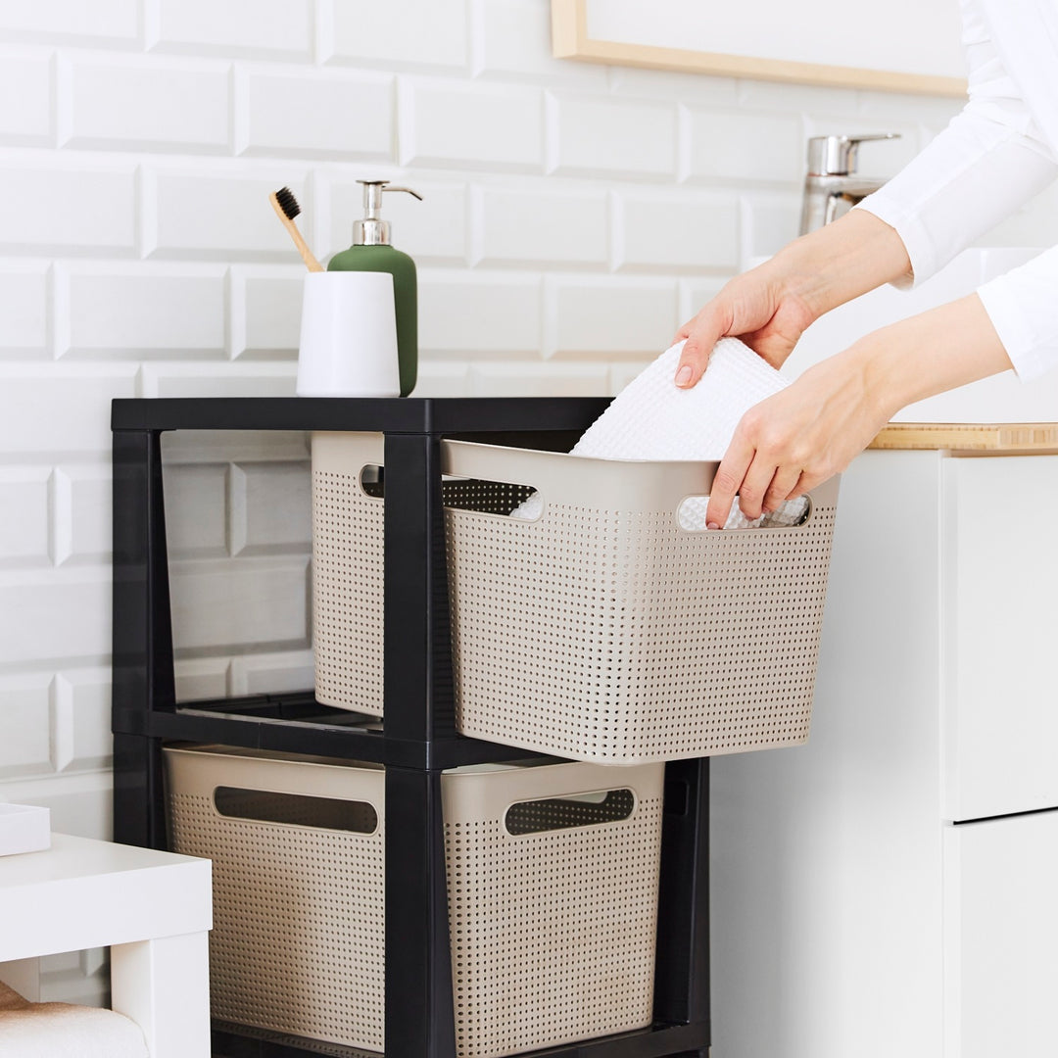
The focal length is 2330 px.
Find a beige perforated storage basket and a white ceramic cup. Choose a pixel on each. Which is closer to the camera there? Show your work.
Beige perforated storage basket: at (583, 603), depth ≈ 169.0 cm
White ceramic cup: at (348, 335), depth ≈ 192.8 cm
Depths: 169.0 < 192.8
Answer: beige perforated storage basket
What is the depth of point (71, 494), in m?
2.009
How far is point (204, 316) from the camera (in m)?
2.072
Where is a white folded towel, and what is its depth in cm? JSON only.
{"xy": [686, 424], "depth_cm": 178.3}
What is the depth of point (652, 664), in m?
1.687
